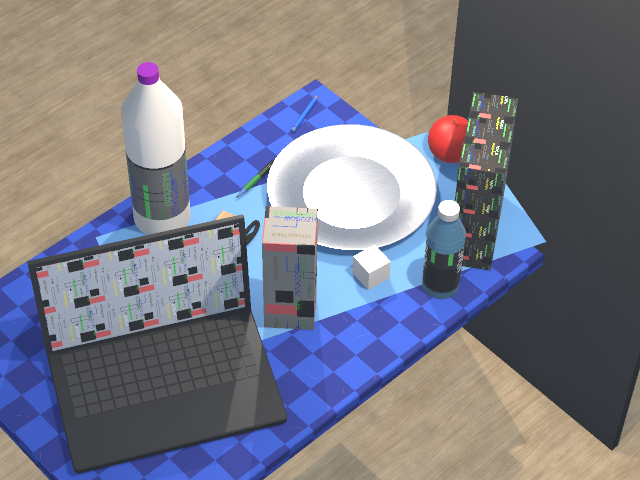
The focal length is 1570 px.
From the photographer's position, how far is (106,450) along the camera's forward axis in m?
2.15

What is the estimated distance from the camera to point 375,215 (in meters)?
2.44

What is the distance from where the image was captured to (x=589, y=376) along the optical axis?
316.6cm

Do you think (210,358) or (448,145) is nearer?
(210,358)

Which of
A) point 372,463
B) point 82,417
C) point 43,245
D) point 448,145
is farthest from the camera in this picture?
point 43,245

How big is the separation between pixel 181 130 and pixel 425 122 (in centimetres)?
165.3

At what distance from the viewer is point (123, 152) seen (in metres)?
3.78

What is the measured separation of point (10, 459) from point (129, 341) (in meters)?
1.07

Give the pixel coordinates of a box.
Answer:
(289, 267)

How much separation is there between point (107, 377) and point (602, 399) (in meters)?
1.29

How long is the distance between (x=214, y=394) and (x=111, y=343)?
175mm

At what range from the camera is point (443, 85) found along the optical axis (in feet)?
12.93

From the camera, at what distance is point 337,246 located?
237.6 centimetres

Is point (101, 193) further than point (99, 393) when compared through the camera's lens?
Yes

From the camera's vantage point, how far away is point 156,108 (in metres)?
2.22

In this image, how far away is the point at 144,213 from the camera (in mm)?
2374

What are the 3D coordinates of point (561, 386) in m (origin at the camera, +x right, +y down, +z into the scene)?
(0.502, 0.304, 3.268)

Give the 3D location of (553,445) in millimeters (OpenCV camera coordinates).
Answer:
(483, 425, 3257)
